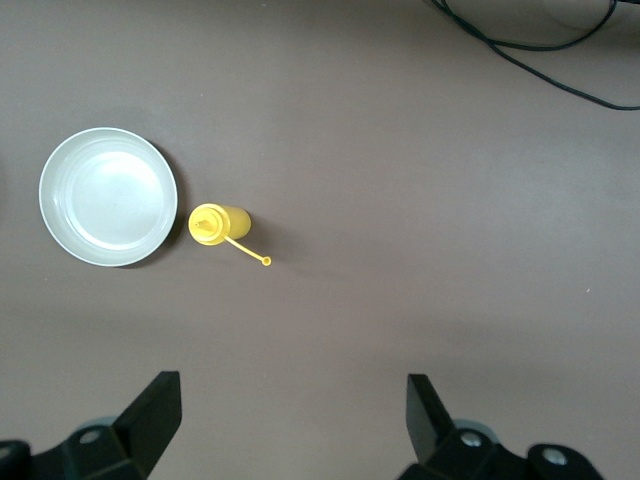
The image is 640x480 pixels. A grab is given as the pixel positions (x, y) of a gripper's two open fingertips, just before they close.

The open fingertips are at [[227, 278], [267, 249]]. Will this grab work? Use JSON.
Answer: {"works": false, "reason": "off_balance"}

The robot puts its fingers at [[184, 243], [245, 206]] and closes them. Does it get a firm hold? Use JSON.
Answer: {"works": true}

